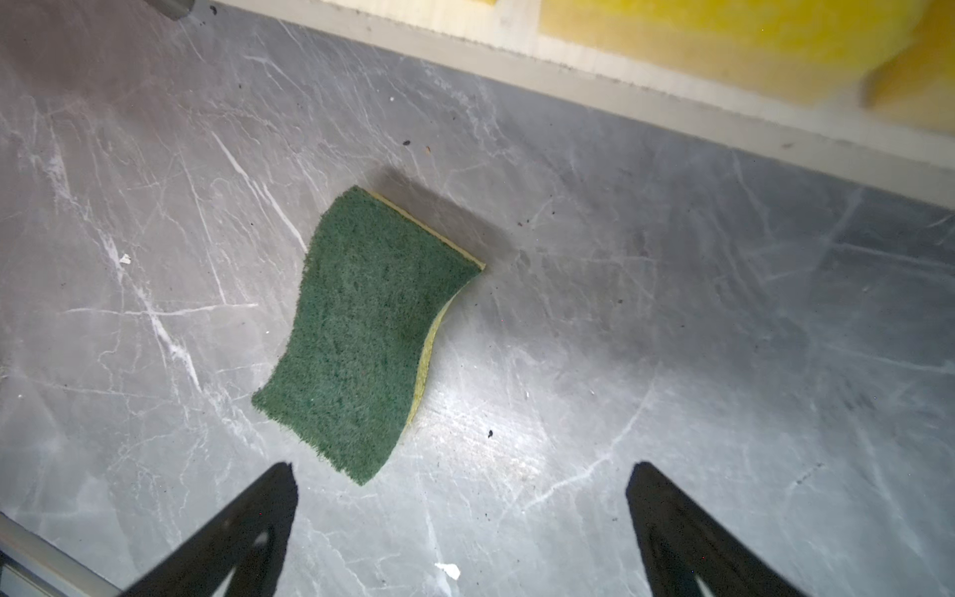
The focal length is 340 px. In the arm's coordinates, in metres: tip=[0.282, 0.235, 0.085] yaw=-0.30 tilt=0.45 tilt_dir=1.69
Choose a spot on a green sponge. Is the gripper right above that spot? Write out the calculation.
Green sponge: at (386, 272)
Spot straight below the gripper: (491, 388)
Error right in the image ≈ -0.043 m
Error up in the image ≈ 0.054 m
Image right, in the arm's axes = (cos(yaw), sin(yaw)) = (cos(-0.30), sin(-0.30)) = (0.955, -0.296)
Image up, in the arm's axes = (-sin(yaw), cos(yaw)) = (0.296, 0.955)
Move = error right * image right + error up * image up = -0.043 * (0.955, -0.296) + 0.054 * (0.296, 0.955) = (-0.025, 0.064) m
Target = tip + move = (0.282, 0.235) + (-0.025, 0.064) = (0.257, 0.299) m
Length of the move = sqrt((-0.025)^2 + 0.064^2) = 0.069 m
Lined up (within 0.02 m)? 0.069 >= 0.02, so no
